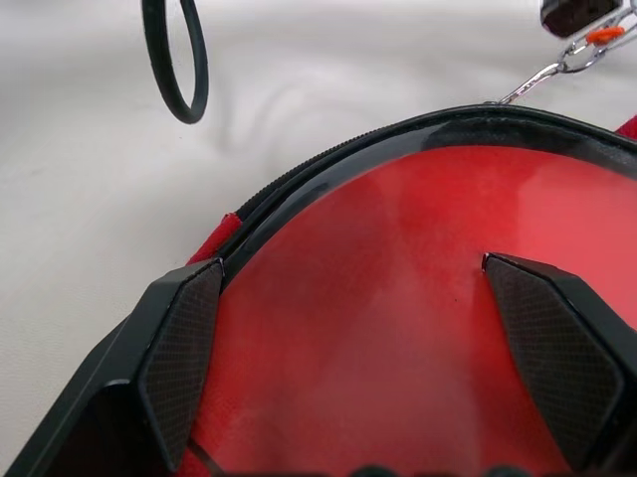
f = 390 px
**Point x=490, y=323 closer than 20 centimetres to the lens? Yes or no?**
Yes

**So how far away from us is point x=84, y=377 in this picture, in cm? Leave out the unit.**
6.0

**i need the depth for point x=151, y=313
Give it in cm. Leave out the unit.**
6.8

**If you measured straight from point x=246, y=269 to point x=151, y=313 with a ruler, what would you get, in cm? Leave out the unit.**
3.5

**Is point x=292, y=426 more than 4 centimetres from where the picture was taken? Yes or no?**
Yes

